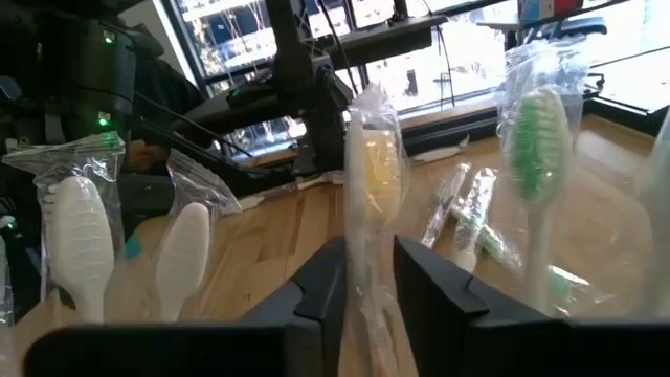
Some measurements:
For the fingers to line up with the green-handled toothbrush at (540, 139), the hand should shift 0.041 m to the right.
